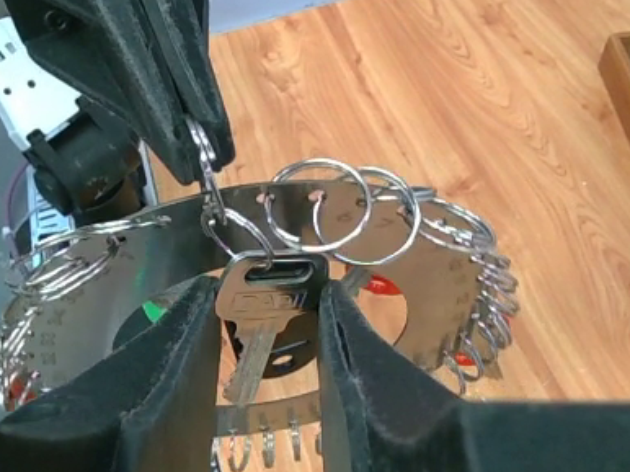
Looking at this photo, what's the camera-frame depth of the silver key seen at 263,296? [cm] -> 14.3 centimeters
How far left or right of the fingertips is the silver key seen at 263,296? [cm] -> Left by 0.1 centimeters
